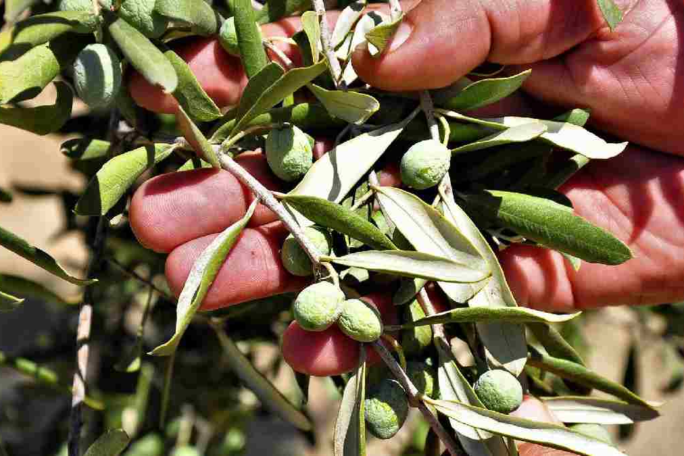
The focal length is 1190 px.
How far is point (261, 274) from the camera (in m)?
0.339
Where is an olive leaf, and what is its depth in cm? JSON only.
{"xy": [491, 294], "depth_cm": 31.4}
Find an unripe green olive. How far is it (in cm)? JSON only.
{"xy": [97, 76], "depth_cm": 29.0}
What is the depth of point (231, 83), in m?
0.355
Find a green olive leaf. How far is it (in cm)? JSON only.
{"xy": [547, 225], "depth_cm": 31.5}
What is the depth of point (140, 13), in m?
0.298
